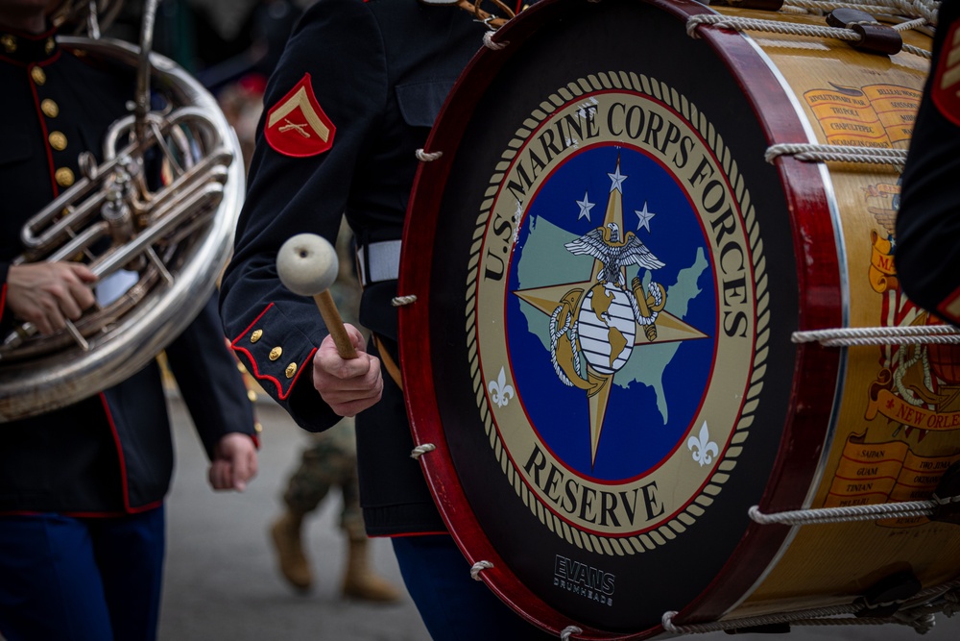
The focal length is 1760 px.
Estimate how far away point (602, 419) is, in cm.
233.7
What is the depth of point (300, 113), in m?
2.602
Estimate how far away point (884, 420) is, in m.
2.138
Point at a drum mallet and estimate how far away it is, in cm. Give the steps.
Position in the image: (315, 281)
Opposite edges: (294, 235), (350, 357)
Span in pixels = sqrt((350 - 294)^2 + (357 - 235)^2) = 134 px
True span ≈ 15.8 cm
Depth = focal length * true span / span in pixels = 1760 * 15.8 / 134 = 207.5 cm
